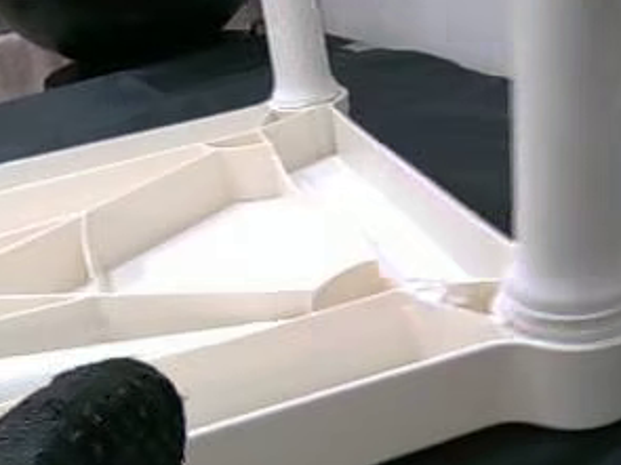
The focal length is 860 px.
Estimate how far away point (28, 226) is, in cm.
46.2
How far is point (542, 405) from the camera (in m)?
0.304
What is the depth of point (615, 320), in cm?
28.9
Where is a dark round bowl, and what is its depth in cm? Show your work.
Location: (161, 22)
Edge pixels: (1, 19), (242, 2)
Size in the image = sqrt((242 - 1)^2 + (19 - 2)^2) = 242 px
True size ≈ 27.0 cm
Distance = focal length * true size / size in the image = 860 * 27.0 / 242 = 96.0 cm
